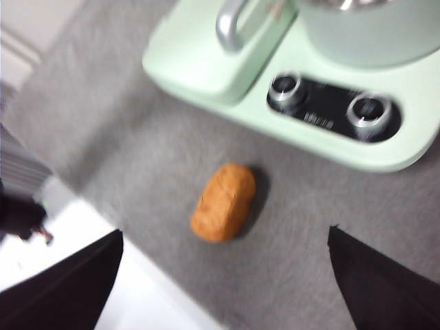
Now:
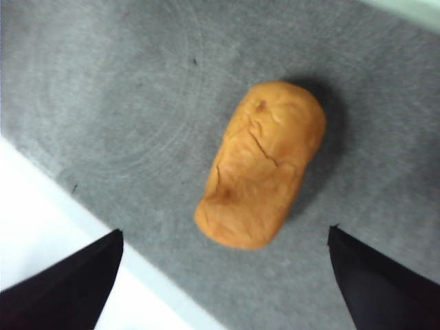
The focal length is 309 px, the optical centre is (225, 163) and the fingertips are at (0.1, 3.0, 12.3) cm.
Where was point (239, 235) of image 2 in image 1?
[209, 227]
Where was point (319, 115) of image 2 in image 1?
[251, 179]
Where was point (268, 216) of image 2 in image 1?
[222, 216]
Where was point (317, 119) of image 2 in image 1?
[250, 180]
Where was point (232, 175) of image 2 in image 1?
[208, 199]
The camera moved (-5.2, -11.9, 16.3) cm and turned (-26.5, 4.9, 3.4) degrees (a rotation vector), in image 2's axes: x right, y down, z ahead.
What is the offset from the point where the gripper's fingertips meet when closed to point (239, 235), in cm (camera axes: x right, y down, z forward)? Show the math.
Match in image 1: (209, 227)
Lens distortion: small
With the camera's turn undone = (209, 227) rotated by (26.5, -4.9, -3.4) degrees = (181, 83)
Shift in y = 83 − 235 = -152 px
Pixels from centre = 83 − 163 = -80 px
Depth = (focal length × move down − pixels from centre × move ahead) ÷ shift = (309 × (-11.9) − (-80) × 16.3) ÷ (-152) = (-3677.1 − (-1304)) ÷ (-152) = -2373.1 ÷ (-152) = 15.6 cm
Right of the camera = (x − centre x) × depth ÷ focal length = (239 − 225) × 15.6 ÷ 309 = 0.7 cm
Down from the camera = (y − centre y) × depth ÷ focal length = (235 − 163) × 15.6 ÷ 309 = 3.6 cm
From the fingertips = (right, down, depth) − fingertips = (0.7, 3.6, 15.6) − (0.1, 3.0, 12.3) = (0.6, 0.6, 3.3) cm
Between the fingers? no
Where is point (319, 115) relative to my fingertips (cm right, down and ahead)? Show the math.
Match in image 1: (251, 179)
Lens distortion: small
With the camera's turn undone = (251, 179) rotated by (26.5, -4.9, -3.4) degrees = (222, 28)
Shift in x = 222 − 319 = -97 px
Pixels from centre = 222 − 225 = -3 px
Depth = (focal length × move right − pixels from centre × move ahead) ÷ shift = (309 × (-5.2) − (-3) × 16.3) ÷ (-97) = (-1606.8 − (-48.9)) ÷ (-97) = -1557.9 ÷ (-97) = 16.1 cm
Right of the camera = (x − centre x) × depth ÷ focal length = (319 − 225) × 16.1 ÷ 309 = 4.9 cm
Down from the camera = (y − centre y) × depth ÷ focal length = (115 − 163) × 16.1 ÷ 309 = -2.5 cm
From the fingertips = (right, down, depth) − fingertips = (4.9, -2.5, 16.1) − (0.1, 3.0, 12.3) = (4.8, -5.5, 3.8) cm
Between the fingers? no
